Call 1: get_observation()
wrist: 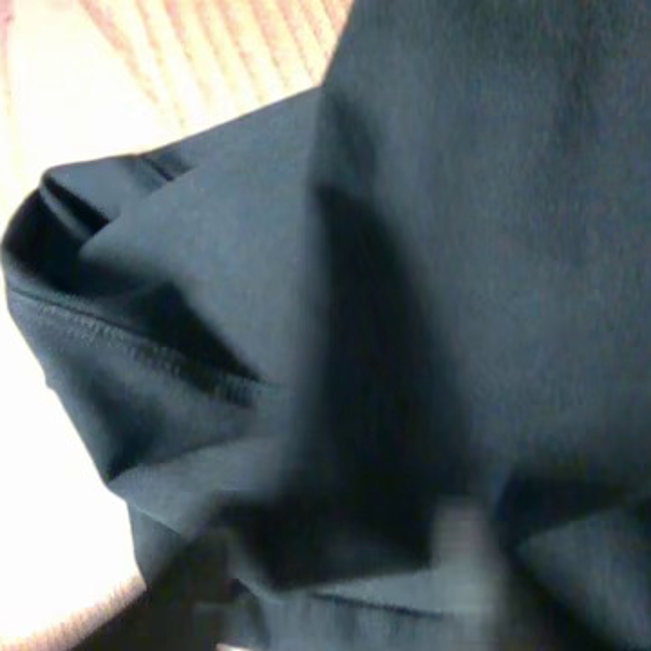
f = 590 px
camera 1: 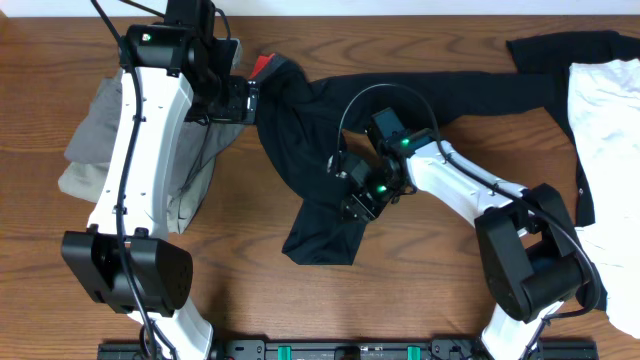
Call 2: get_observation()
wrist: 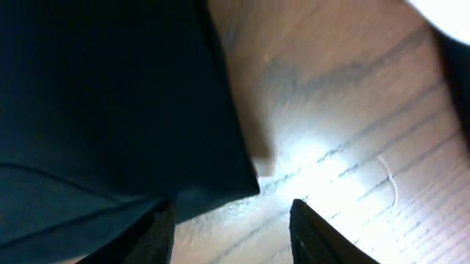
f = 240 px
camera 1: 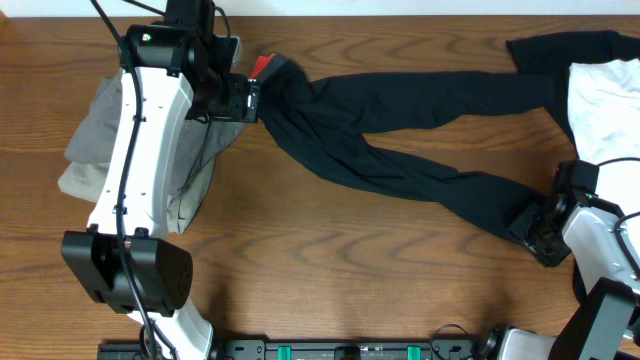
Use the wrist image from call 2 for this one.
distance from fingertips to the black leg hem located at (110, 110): 2.6 in.
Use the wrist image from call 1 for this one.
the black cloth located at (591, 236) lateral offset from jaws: Right 1.6 in.
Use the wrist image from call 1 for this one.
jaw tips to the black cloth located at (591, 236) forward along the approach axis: 0.9 in.
